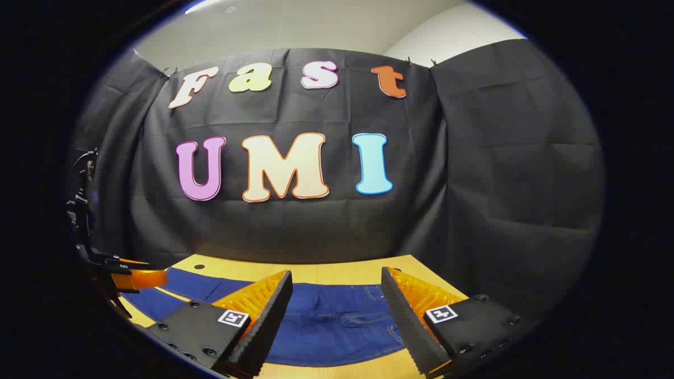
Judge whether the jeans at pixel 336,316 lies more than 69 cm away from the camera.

No.

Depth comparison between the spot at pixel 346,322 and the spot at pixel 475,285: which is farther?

The spot at pixel 475,285.

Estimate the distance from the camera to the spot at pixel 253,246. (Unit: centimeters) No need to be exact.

Approximately 77 cm.

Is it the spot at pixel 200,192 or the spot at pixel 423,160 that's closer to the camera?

The spot at pixel 200,192.

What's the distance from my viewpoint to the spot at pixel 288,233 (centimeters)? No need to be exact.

Approximately 80 cm.

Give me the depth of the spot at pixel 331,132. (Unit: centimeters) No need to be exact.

Approximately 85 cm.

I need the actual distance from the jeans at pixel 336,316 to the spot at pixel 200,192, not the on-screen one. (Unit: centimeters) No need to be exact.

Approximately 81 cm.

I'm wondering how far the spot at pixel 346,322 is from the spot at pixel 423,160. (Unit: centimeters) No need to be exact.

Approximately 95 cm.

